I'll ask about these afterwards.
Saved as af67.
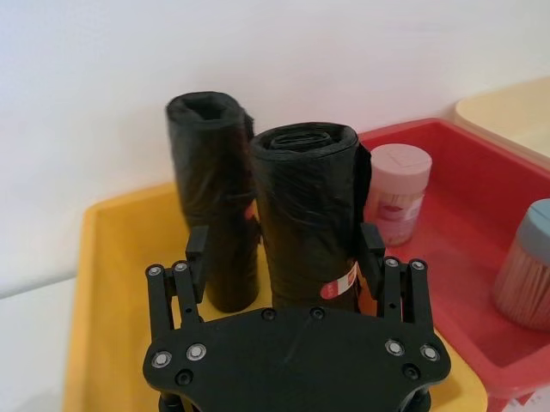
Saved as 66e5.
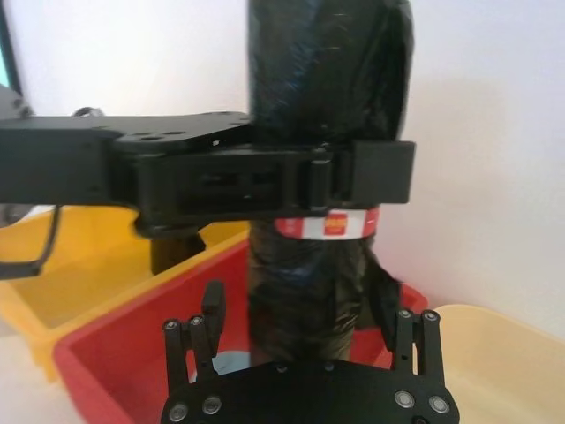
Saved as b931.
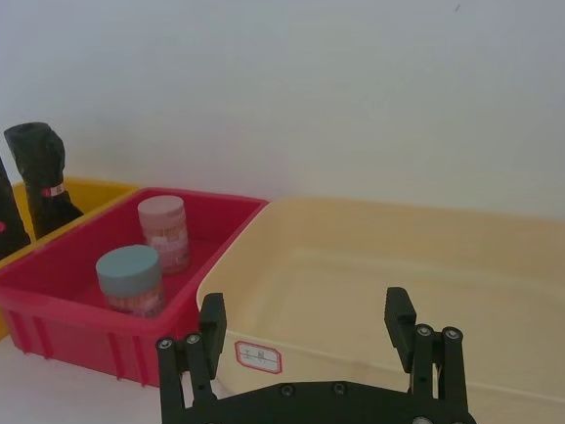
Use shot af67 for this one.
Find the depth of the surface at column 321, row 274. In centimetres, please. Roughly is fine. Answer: 16 centimetres
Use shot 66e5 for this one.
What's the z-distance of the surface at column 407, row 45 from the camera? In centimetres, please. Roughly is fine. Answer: 9 centimetres
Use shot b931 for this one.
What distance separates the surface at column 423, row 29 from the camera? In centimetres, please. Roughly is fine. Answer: 36 centimetres
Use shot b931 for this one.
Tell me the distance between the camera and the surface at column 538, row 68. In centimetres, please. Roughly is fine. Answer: 35 centimetres
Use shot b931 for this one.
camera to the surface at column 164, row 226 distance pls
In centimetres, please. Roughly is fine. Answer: 41 centimetres
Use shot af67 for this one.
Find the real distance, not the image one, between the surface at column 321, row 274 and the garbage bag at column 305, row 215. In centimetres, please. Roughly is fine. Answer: 4 centimetres
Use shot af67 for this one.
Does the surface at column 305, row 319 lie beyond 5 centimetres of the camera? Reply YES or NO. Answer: YES
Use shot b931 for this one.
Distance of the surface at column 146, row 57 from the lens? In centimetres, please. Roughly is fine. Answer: 46 centimetres
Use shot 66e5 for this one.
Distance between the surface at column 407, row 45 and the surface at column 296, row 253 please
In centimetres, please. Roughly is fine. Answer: 7 centimetres
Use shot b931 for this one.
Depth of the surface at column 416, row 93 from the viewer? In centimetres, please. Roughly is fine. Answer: 39 centimetres
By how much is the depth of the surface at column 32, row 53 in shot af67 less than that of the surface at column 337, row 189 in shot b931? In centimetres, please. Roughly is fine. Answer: 25 centimetres
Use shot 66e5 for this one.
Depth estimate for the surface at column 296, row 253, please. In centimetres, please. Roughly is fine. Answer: 11 centimetres
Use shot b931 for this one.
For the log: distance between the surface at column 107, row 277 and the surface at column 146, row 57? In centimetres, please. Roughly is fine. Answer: 28 centimetres
